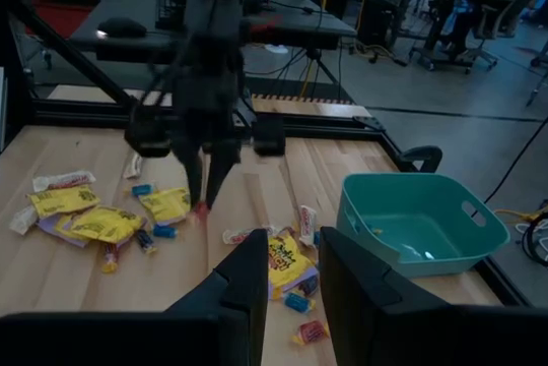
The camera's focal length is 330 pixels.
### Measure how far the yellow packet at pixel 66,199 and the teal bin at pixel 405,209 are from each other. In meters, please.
0.515 meters

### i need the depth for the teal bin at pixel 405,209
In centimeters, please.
54.3 centimeters

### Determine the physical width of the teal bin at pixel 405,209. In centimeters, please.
22.0 centimeters

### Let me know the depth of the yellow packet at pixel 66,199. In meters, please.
0.451 meters

